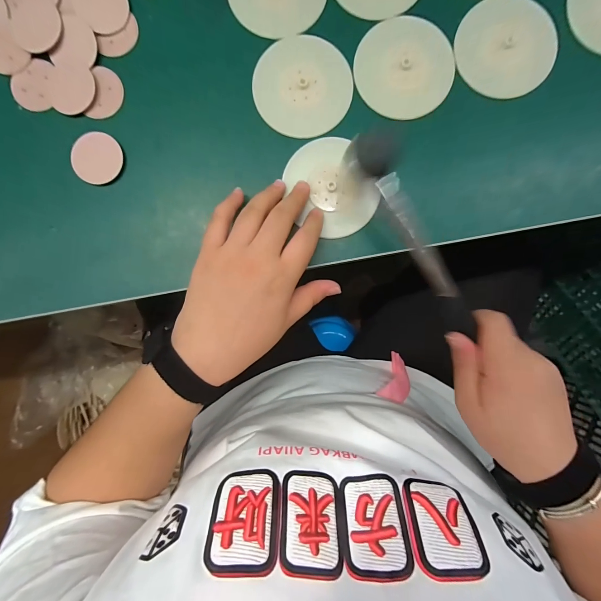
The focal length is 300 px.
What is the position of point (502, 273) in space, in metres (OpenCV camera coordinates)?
(0.319, -0.043, 0.469)

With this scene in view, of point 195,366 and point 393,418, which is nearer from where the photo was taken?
point 195,366

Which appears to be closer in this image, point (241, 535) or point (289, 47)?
point (241, 535)

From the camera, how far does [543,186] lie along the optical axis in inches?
10.53

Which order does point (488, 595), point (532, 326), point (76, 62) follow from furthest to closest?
point (532, 326) > point (76, 62) > point (488, 595)

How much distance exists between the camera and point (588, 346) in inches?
23.16

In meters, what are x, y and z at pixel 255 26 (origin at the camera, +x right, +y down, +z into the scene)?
(-0.039, -0.240, 0.259)

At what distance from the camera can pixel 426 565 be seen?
16.9 cm

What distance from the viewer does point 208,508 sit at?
186 millimetres

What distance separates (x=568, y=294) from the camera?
0.598 m

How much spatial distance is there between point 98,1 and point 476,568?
49.0 centimetres

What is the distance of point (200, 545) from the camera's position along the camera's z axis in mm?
169

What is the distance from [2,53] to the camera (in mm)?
255

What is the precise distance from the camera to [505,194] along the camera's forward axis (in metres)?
0.269

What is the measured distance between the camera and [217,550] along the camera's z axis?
6.58 inches

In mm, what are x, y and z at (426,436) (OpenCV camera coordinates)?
(114, 123, 268)

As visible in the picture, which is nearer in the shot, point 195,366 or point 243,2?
point 195,366

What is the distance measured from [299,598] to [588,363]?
0.718 metres

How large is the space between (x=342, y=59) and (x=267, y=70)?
67mm

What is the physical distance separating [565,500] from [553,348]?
57.4 cm

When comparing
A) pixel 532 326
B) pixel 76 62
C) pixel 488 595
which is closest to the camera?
pixel 488 595

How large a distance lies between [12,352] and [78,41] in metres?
0.798

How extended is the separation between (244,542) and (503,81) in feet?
1.316
